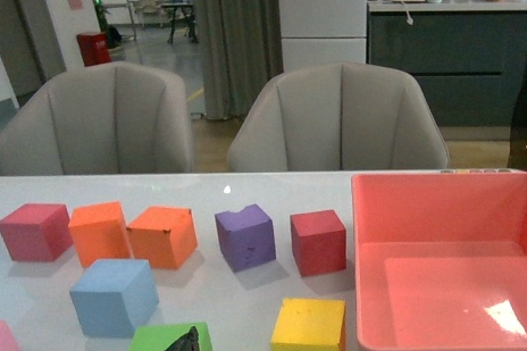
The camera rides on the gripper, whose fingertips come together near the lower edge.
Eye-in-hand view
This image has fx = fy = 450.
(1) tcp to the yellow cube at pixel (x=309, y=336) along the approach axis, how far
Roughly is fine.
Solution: Something like 9 inches.
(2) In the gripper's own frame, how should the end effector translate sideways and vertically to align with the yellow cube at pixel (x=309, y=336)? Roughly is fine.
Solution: Aligning the claw with the yellow cube at pixel (x=309, y=336) in the end effector's frame takes 1 inch to the left and 8 inches down.
